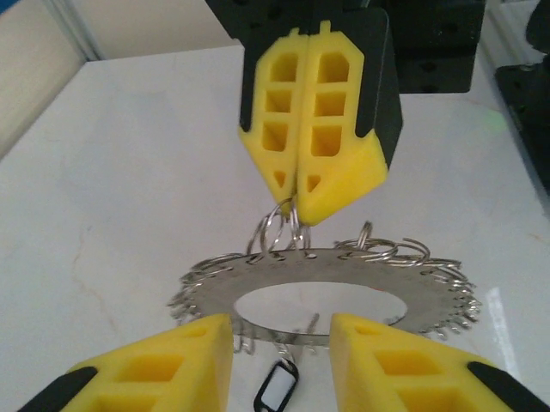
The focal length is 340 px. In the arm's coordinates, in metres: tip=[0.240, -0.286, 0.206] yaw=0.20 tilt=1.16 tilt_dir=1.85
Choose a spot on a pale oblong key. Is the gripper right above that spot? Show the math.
Pale oblong key: at (310, 325)
Where the gripper would land: below the picture
Offset right in the picture ≈ -0.011 m
Offset up in the picture ≈ 0.072 m
Picture right, in the arm's axes = (cos(yaw), sin(yaw)) = (cos(0.20), sin(0.20)) = (0.980, 0.199)
Picture up, in the arm's axes = (-sin(yaw), cos(yaw)) = (-0.199, 0.980)
Move = offset right × picture right + offset up × picture up = -0.011 × (0.980, 0.199) + 0.072 × (-0.199, 0.980) = (-0.025, 0.068) m
Goal = tip + move = (0.240, -0.286) + (-0.025, 0.068) = (0.215, -0.218) m
Length of the move = √((-0.025)² + 0.068²) = 0.072 m
Lined up (within 0.02 m)? 0.072 ≥ 0.02, so no
